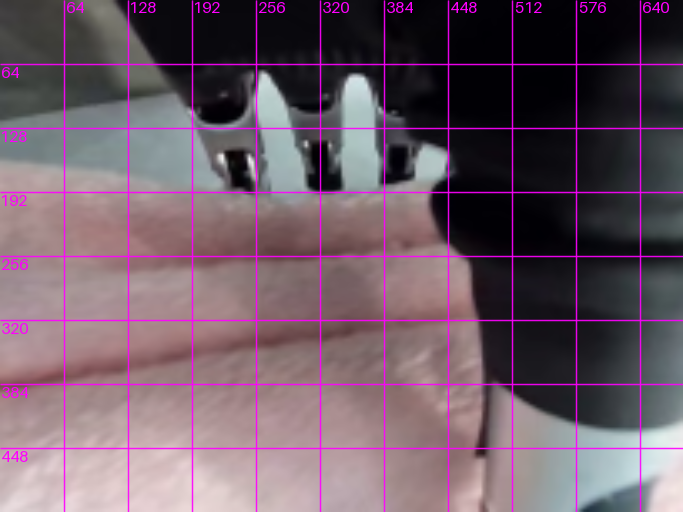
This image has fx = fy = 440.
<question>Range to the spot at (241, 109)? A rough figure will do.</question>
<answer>about 5 inches</answer>
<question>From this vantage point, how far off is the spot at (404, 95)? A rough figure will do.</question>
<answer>about 3 inches</answer>
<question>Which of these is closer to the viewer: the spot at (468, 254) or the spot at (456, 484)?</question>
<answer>the spot at (468, 254)</answer>
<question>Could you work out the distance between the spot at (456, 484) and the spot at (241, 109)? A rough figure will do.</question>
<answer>about 4 inches</answer>
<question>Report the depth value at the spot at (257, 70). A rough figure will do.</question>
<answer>about 3 inches</answer>
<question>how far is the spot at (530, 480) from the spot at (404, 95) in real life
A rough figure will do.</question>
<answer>about 3 inches</answer>
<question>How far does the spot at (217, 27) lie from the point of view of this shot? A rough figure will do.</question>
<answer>about 3 inches</answer>
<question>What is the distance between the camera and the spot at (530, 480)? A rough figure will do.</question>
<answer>about 3 inches</answer>
